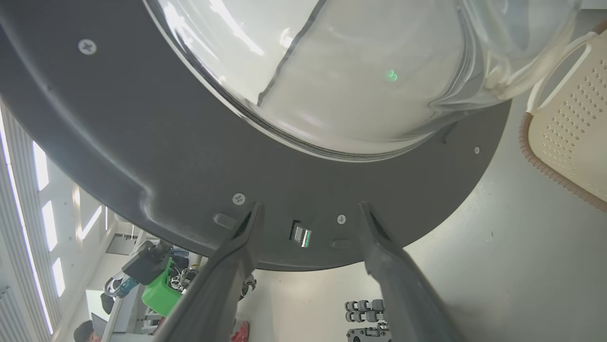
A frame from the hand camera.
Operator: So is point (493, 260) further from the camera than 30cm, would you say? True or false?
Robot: true
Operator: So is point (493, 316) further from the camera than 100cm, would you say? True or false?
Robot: false
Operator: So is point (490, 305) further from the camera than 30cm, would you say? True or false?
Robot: true
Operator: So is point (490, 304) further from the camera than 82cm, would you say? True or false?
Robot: false
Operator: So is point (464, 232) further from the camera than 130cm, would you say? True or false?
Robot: false
